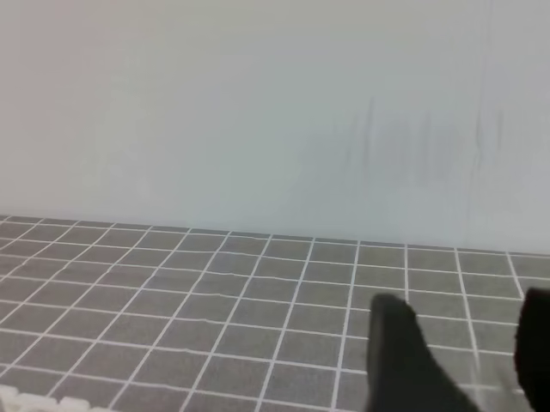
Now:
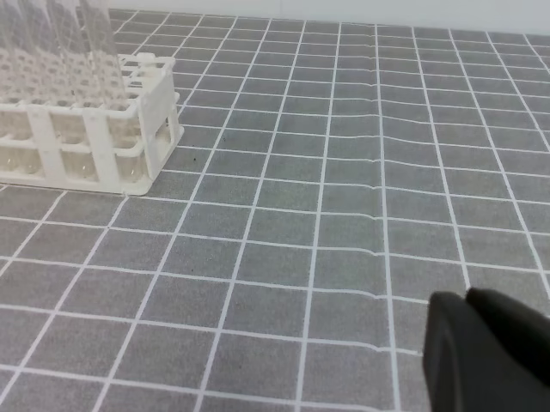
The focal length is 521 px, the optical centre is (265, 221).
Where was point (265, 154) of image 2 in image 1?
out of view
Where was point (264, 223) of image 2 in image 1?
out of view
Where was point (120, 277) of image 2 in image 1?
out of view
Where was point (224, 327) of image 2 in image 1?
out of view
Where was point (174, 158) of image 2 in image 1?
out of view
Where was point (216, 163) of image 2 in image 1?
out of view
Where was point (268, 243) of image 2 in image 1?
out of view
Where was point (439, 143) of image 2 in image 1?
out of view
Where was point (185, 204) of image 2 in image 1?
out of view
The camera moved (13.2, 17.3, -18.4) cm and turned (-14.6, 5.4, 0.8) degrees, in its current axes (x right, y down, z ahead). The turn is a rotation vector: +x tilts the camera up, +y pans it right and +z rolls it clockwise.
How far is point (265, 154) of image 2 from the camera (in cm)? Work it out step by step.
In image 1: out of view, so can't triangulate
Estimated depth ≈ 44.4 cm
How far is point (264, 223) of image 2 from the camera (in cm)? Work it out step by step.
In image 1: out of view, so can't triangulate
Estimated depth ≈ 36.9 cm
